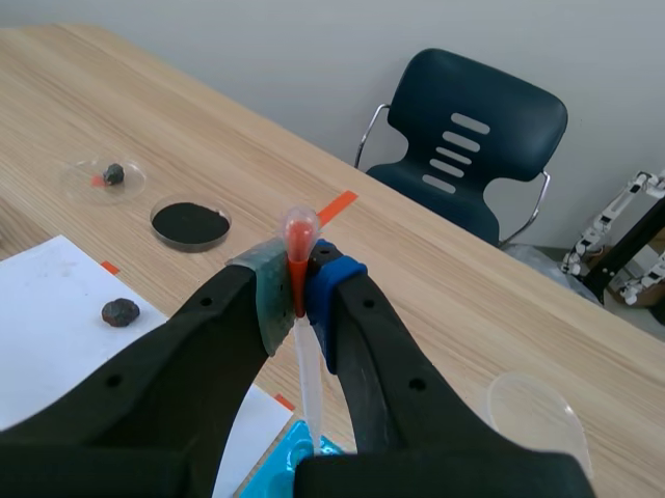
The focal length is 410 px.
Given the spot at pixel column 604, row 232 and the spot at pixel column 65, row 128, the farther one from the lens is the spot at pixel column 604, row 232.
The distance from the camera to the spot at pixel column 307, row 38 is 109 cm.
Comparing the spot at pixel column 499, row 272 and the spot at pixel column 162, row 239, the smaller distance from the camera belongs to the spot at pixel column 162, row 239.
